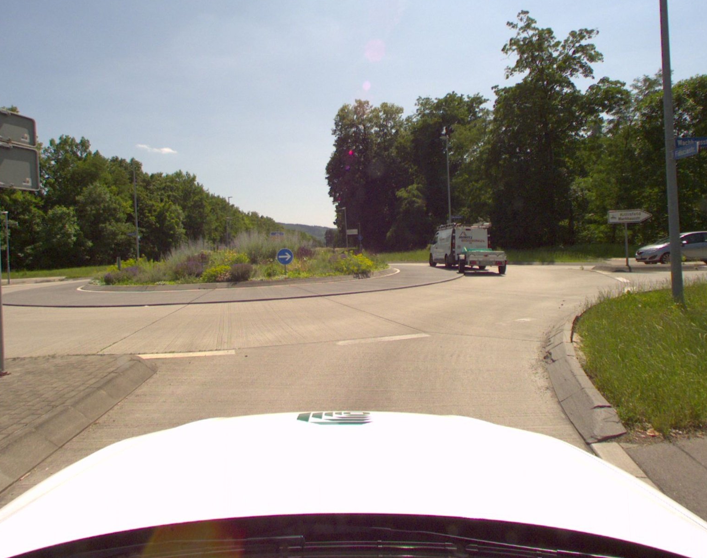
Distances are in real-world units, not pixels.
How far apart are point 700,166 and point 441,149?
33034mm

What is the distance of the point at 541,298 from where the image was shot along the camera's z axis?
36.2 ft

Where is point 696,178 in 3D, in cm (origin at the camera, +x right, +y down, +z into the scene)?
(2291, -678, 3106)

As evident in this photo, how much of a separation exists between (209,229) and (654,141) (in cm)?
6265

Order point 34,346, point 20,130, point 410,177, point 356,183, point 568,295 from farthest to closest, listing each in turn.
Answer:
point 410,177
point 356,183
point 568,295
point 34,346
point 20,130

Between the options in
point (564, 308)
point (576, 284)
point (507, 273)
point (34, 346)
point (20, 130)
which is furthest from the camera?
point (507, 273)

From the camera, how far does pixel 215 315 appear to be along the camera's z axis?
9.58 metres

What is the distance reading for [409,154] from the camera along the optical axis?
60.9 m

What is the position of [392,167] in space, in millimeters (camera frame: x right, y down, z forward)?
(5101, -14996, 59776)

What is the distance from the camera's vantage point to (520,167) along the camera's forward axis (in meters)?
37.2

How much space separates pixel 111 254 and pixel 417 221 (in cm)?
3790

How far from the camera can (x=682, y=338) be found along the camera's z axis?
203 inches

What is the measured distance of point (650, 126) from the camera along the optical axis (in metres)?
33.2

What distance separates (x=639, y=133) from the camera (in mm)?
38747

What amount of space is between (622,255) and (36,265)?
52.6 meters

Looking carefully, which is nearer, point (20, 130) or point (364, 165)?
point (20, 130)

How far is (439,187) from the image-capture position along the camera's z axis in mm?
61023

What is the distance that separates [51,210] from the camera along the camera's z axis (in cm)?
4288

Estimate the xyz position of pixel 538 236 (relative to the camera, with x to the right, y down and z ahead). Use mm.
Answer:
(15341, -3592, 38272)

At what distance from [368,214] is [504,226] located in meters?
25.6

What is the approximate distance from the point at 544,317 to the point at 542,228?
30.5 meters

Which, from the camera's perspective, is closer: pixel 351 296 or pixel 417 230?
pixel 351 296

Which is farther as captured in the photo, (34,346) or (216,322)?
(216,322)
